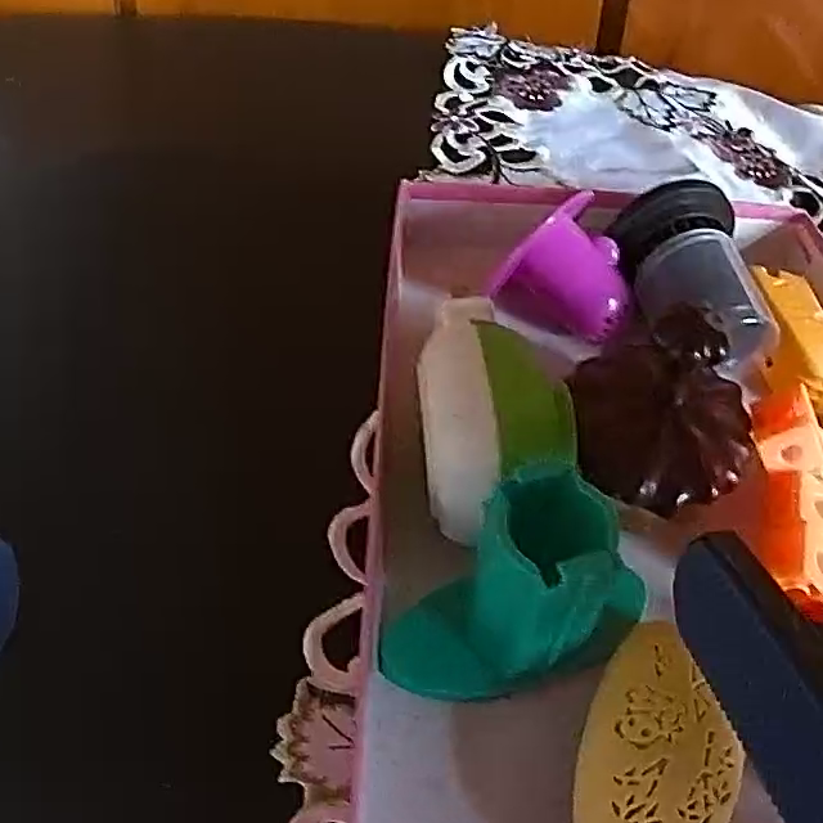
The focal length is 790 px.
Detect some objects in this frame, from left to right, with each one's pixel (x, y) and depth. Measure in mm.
1. green toy boot: [547, 592]; 158 mm
2. purple cup: [565, 277]; 281 mm
3. brown flower-shaped object: [661, 431]; 213 mm

